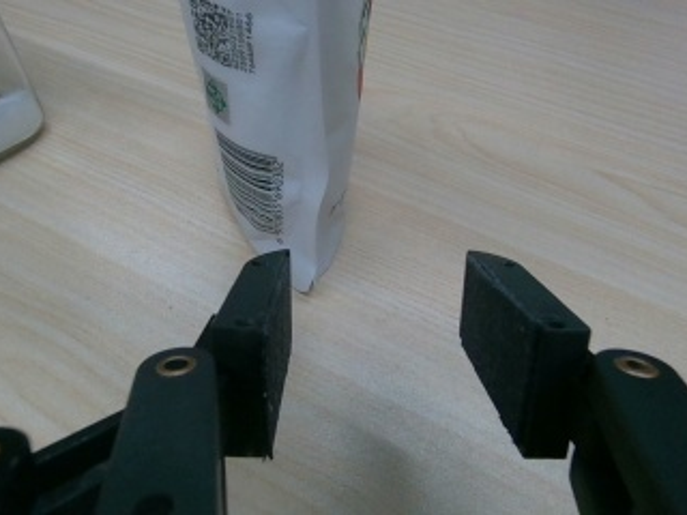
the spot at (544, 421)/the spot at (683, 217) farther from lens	The spot at (683, 217).
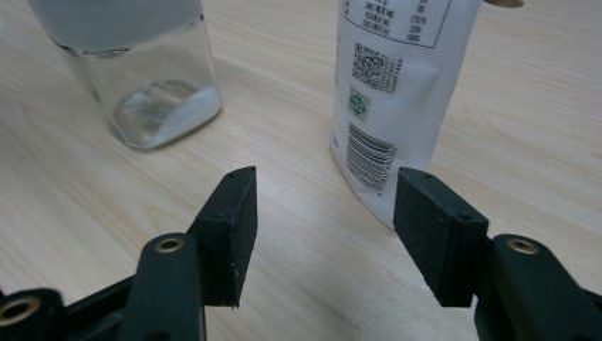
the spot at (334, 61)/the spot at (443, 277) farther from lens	The spot at (334, 61).
